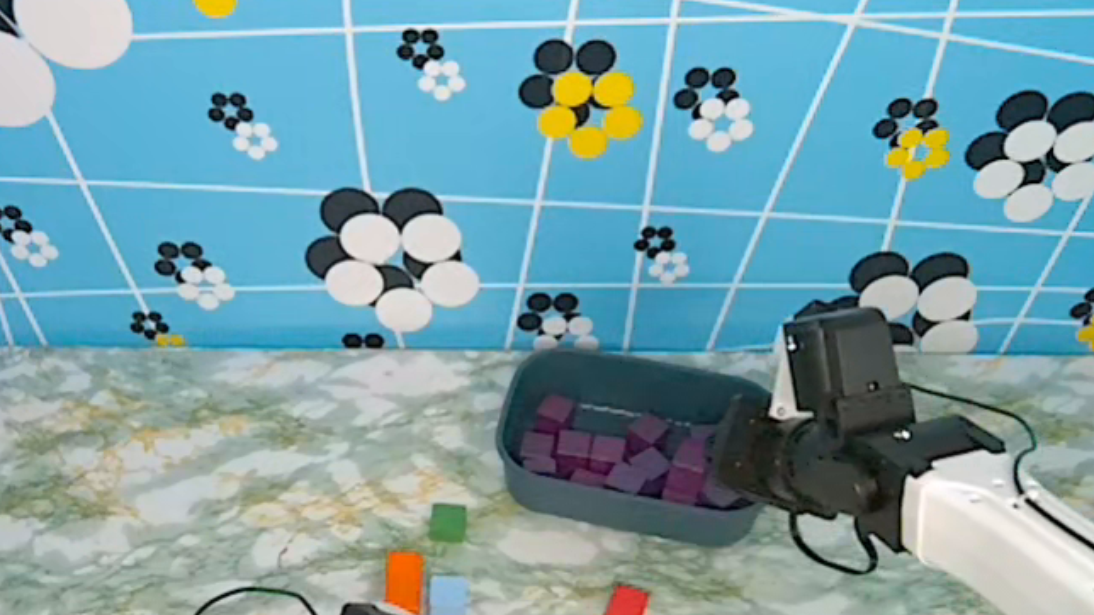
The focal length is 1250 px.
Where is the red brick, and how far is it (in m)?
(624, 607), 1.049 m
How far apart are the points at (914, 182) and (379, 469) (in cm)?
54.6
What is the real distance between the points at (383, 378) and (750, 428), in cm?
44.9
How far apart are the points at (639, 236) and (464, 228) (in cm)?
16.4
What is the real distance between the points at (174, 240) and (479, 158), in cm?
29.9
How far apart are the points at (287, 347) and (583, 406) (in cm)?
29.8
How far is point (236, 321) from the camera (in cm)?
124.2
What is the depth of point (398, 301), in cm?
122.3
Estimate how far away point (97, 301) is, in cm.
121.6
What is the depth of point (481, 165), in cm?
111.4
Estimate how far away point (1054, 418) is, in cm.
118.6
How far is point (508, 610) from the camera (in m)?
1.056
